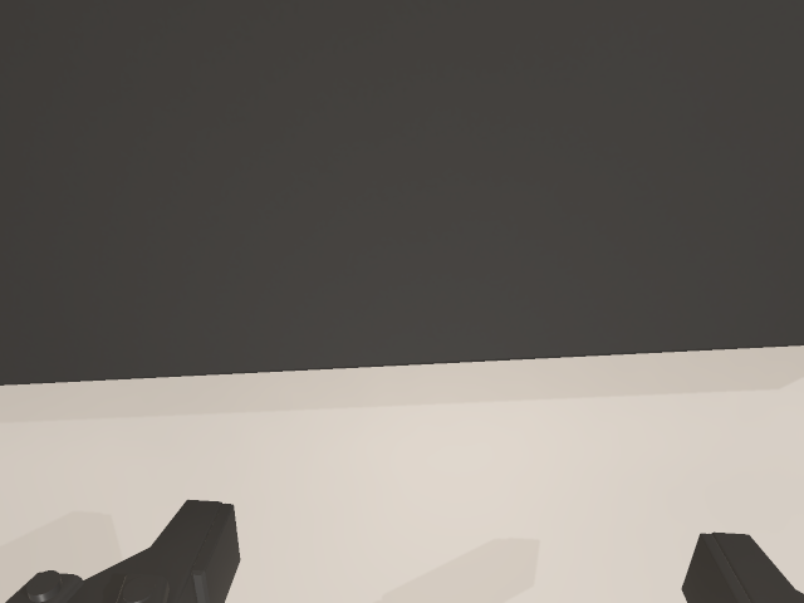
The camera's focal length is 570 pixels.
**Question:** Which one is closer to the fingertips here, the spot at pixel (684, 498) or the spot at pixel (21, 445)?
**Answer:** The spot at pixel (684, 498).

**Question:** Sideways adjustment for the spot at pixel (249, 534)? Roughly is fine.
**Answer:** Left: 51mm.

**Question:** how far do the fingers have to go forward to get to the spot at pixel (249, 534)
Roughly is fine.
**Answer:** 22mm.

